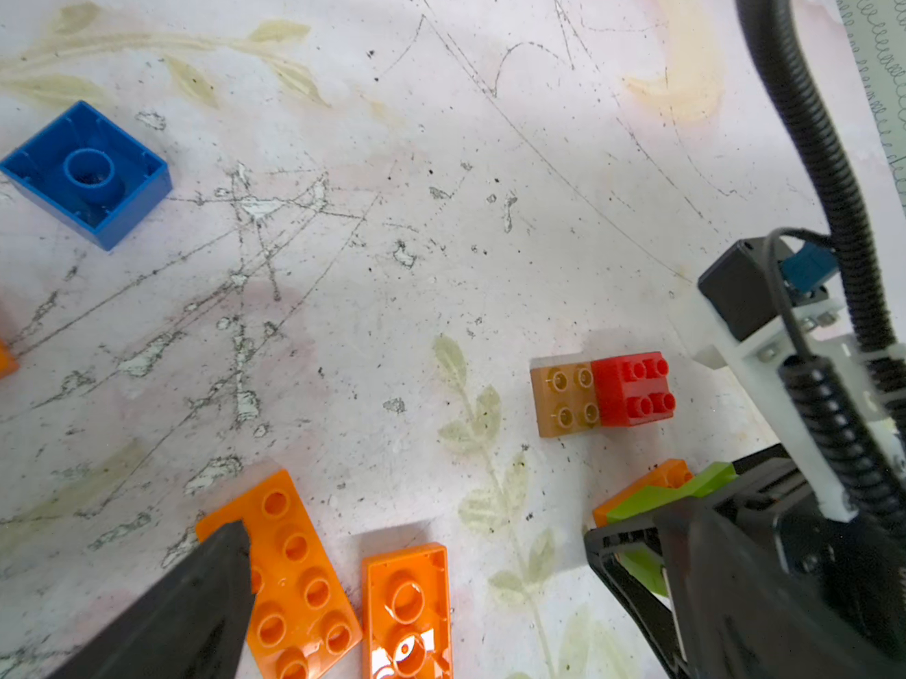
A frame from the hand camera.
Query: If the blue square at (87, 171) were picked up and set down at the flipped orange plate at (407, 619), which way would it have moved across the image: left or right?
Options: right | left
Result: right
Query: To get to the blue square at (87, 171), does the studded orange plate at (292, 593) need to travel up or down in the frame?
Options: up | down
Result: up
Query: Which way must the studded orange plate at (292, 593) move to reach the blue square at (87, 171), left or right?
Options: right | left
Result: left
